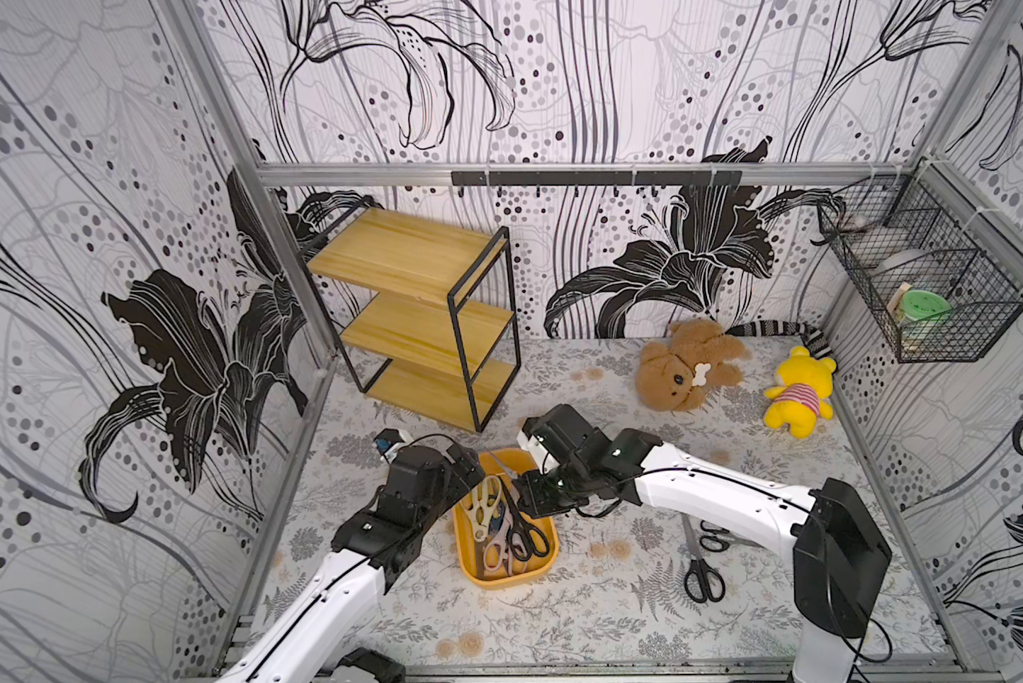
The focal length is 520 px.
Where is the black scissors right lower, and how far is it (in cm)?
(702, 581), 87.3 cm
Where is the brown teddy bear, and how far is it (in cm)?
(675, 375), 103.3 cm
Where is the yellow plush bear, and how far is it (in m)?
(806, 382), 1.051 m
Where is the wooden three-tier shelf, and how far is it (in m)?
(414, 302), 0.813 m
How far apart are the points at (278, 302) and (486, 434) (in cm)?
49.7
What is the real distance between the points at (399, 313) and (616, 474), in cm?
64.0
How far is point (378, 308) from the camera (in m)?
1.066
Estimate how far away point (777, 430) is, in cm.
107.0
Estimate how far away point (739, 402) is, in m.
1.120
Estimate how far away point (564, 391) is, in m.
1.145
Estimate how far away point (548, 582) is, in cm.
87.7
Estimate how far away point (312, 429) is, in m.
1.111
